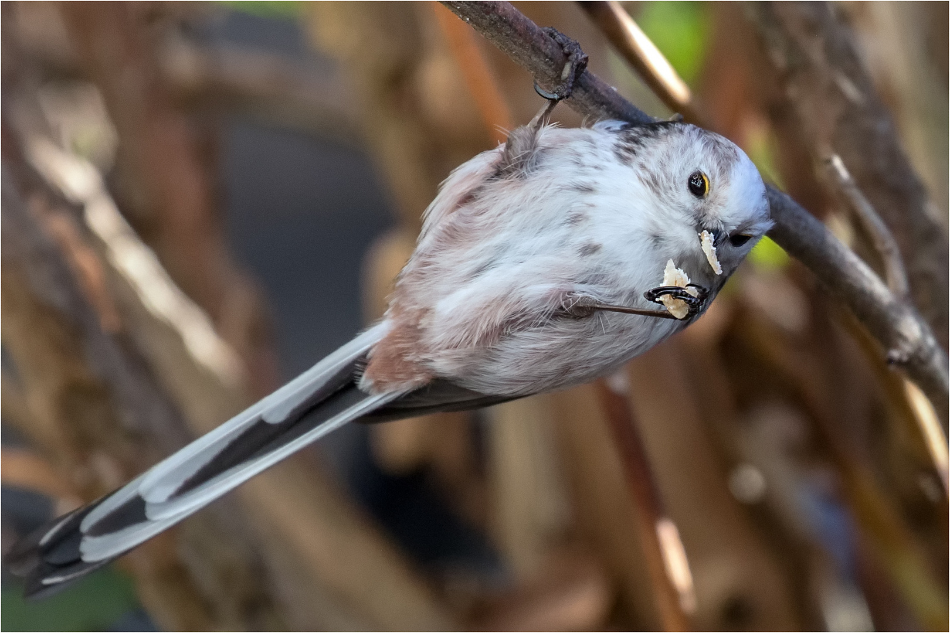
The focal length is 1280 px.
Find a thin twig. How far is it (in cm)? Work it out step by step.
Pixel: (870, 226)
Endpoints: (832, 154), (906, 296)
Apparent size = √((906 − 832)² + (296 − 154)²) = 160 px
Actual size ≈ 2.5 cm
Depth = focal length × actual size ÷ apparent size = 1280 × 2.5 ÷ 160 = 20.0 cm
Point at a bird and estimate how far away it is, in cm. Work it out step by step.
Pixel: (479, 311)
Endpoints: (17, 573), (747, 157)
Apparent size = √((747 − 17)² + (573 − 157)²) = 840 px
Actual size ≈ 13.1 cm
Depth = focal length × actual size ÷ apparent size = 1280 × 13.1 ÷ 840 = 20.0 cm
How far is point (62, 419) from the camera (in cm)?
25.3
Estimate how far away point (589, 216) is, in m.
0.196
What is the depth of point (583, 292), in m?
0.190
